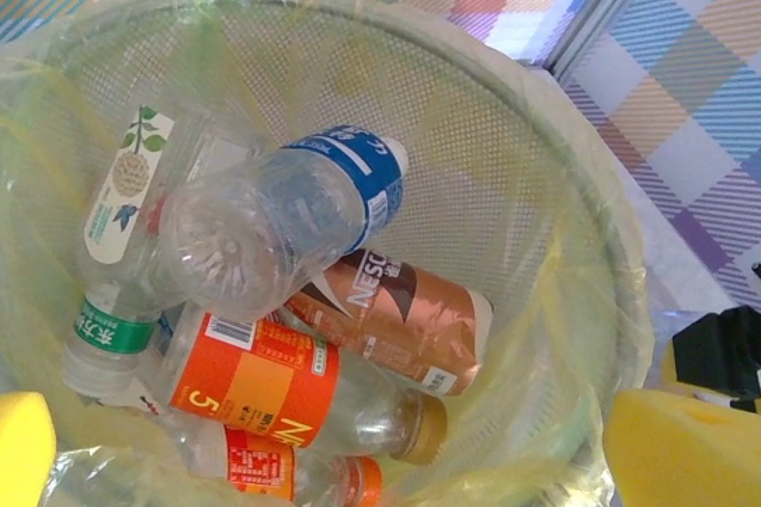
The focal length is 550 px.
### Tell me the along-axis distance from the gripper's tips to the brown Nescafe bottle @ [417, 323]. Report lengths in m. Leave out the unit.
0.158

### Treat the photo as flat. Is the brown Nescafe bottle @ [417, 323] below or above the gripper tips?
above

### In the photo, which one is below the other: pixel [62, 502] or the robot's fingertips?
pixel [62, 502]

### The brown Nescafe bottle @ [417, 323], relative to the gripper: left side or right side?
right

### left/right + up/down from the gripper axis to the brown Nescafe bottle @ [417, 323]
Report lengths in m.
right 0.047 / down 0.100

